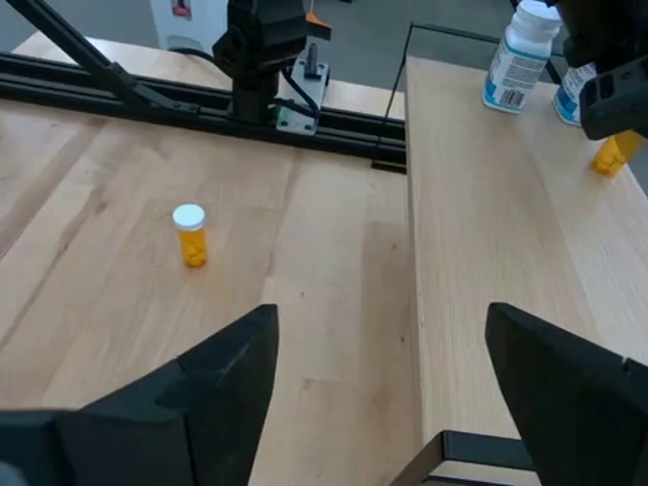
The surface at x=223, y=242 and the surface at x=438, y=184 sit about 22.9 cm from each other.
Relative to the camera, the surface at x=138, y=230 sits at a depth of 44.0 cm.
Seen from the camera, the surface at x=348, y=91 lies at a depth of 66.1 cm.
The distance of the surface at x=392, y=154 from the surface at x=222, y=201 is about 22.2 cm.
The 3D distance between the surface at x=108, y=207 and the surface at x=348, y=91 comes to 38.4 cm.
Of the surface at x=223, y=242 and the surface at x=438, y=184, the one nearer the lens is the surface at x=438, y=184.
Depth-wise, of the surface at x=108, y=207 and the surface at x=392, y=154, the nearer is the surface at x=108, y=207.
